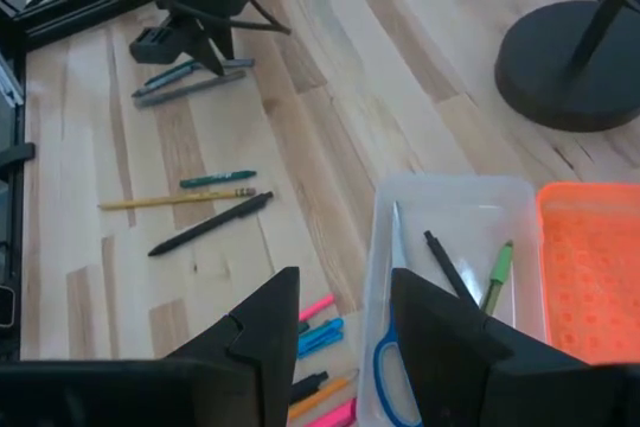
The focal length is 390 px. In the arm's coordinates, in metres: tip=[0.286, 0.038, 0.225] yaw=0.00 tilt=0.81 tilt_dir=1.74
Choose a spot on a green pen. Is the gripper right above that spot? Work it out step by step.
Green pen: at (498, 272)
Spot straight below the gripper: (372, 355)
Gap right in the picture ≈ 0.107 m
Gap up in the picture ≈ 0.063 m
Picture right, in the arm's axes = (cos(yaw), sin(yaw)) = (cos(0.00), sin(0.00)) = (1.000, 0.000)
Picture up, in the arm's axes = (-sin(yaw), cos(yaw)) = (0.000, 1.000)
Move = gap right × picture right + gap up × picture up = 0.107 × (1.000, 0.000) + 0.063 × (0.000, 1.000) = (0.107, 0.063) m
New position = tip + move = (0.286, 0.038) + (0.107, 0.063) = (0.393, 0.101) m
Distance to move = √(0.107² + 0.063²) = 0.124 m
Lined up (within 0.02 m)? 0.124 ≥ 0.02, so no
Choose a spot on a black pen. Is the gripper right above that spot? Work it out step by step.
Black pen: at (448, 263)
Spot straight below the gripper: (372, 355)
Gap right in the picture ≈ 0.071 m
Gap up in the picture ≈ 0.075 m
Picture right, in the arm's axes = (cos(yaw), sin(yaw)) = (cos(0.00), sin(0.00)) = (1.000, 0.000)
Picture up, in the arm's axes = (-sin(yaw), cos(yaw)) = (0.000, 1.000)
Move = gap right × picture right + gap up × picture up = 0.071 × (1.000, 0.000) + 0.075 × (0.000, 1.000) = (0.071, 0.075) m
New position = tip + move = (0.286, 0.038) + (0.071, 0.075) = (0.357, 0.113) m
Distance to move = √(0.071² + 0.075²) = 0.103 m
Lined up (within 0.02 m)? 0.103 ≥ 0.02, so no
